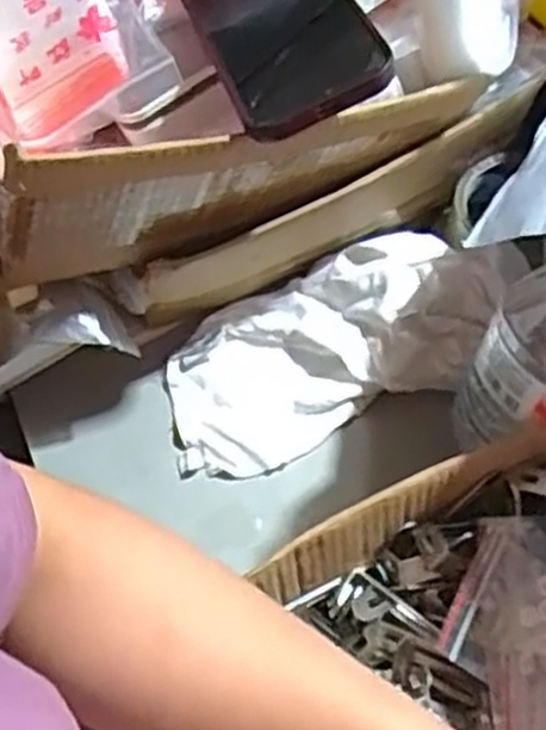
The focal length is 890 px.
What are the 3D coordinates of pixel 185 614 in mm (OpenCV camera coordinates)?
(-37, 103, 378)

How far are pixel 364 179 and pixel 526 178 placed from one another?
0.315 feet

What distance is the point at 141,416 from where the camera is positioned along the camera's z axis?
613mm

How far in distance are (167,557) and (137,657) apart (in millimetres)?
41

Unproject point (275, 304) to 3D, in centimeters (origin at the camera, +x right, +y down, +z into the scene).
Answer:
(0.2, -4.3, 63.7)

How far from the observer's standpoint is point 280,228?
0.549 m

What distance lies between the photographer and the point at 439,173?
0.606m

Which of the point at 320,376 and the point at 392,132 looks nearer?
the point at 392,132

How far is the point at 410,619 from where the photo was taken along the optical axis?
19.61 inches

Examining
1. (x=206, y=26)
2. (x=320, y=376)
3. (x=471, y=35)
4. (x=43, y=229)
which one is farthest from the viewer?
(x=320, y=376)

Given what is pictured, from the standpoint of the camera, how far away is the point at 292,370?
0.625 m

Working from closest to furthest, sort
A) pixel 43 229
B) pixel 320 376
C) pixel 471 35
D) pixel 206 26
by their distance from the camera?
pixel 43 229
pixel 471 35
pixel 206 26
pixel 320 376

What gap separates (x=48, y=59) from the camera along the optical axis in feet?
1.620

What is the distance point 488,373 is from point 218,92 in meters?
0.224

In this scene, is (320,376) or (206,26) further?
(320,376)

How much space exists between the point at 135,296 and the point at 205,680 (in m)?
0.254

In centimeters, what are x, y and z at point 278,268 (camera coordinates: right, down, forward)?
(0.3, -6.7, 61.6)

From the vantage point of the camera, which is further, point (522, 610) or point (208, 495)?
point (208, 495)

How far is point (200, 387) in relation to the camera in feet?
2.032

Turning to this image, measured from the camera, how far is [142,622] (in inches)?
14.72

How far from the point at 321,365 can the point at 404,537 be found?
0.168 m

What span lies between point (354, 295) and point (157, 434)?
165 millimetres

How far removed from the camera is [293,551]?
45.9 cm
